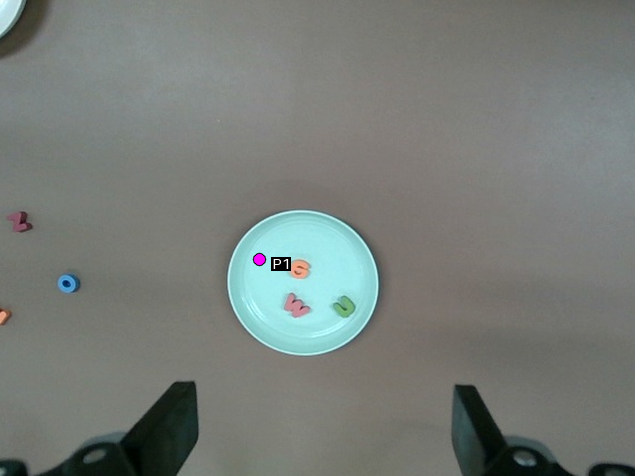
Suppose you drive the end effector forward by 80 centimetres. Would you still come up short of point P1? No.
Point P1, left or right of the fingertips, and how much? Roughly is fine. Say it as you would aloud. Twelve centimetres left.
